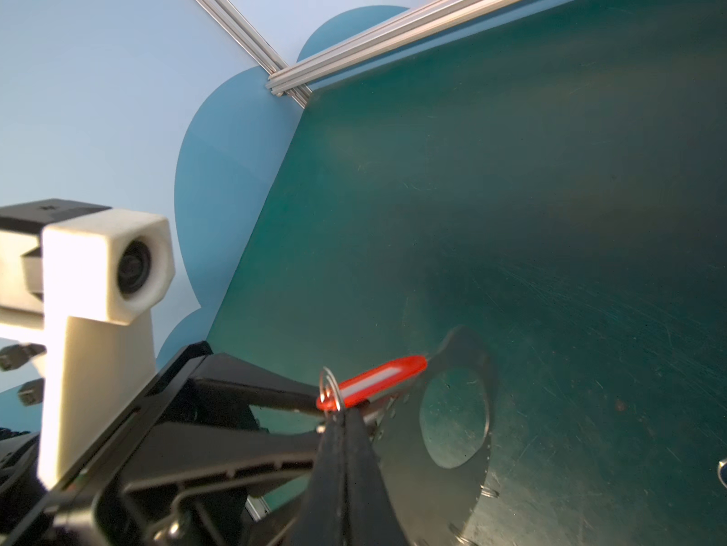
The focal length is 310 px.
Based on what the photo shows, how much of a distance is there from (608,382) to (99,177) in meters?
0.76

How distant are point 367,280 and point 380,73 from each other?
1.337 feet

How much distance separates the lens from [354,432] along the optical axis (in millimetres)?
84

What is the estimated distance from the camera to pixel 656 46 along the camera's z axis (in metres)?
0.32

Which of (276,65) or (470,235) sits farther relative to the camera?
(276,65)

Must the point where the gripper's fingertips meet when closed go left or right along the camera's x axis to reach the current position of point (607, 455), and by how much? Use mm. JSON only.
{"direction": "right", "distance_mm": 191}

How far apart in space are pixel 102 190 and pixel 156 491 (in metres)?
0.63

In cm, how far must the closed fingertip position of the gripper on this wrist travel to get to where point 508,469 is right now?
26.1

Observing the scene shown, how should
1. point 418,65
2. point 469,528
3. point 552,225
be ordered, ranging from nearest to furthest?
point 469,528 < point 552,225 < point 418,65

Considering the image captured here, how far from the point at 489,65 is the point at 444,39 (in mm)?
122

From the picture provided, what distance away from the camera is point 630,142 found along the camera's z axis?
12.15 inches

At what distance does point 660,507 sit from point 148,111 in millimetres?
822

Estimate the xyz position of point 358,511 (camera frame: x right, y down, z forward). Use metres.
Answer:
(-0.001, 0.043, 0.064)

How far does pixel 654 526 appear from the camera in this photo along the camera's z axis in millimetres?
236

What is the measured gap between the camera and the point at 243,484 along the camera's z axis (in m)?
0.11

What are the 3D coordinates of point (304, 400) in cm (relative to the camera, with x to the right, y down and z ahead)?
(-2.4, 4.7, 12.6)

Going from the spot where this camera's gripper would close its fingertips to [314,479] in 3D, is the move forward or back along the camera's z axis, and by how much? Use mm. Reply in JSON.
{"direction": "back", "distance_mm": 27}

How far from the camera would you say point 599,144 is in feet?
1.06

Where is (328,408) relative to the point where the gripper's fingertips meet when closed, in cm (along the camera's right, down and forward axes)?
(-0.5, 0.3, 1.7)

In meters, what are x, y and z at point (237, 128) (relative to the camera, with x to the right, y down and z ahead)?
(-0.293, -0.315, 0.670)

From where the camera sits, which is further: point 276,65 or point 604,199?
point 276,65

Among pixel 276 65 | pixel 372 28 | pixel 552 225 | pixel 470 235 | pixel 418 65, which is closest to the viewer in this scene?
pixel 552 225

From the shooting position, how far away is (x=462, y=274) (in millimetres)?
367

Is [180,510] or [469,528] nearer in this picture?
[180,510]

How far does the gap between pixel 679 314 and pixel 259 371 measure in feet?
1.02

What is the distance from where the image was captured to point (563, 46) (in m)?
0.38

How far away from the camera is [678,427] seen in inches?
9.53
